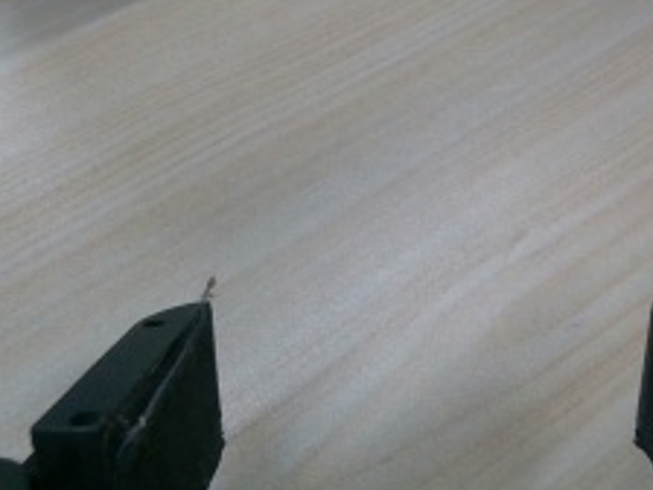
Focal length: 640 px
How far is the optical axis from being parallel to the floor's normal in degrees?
28

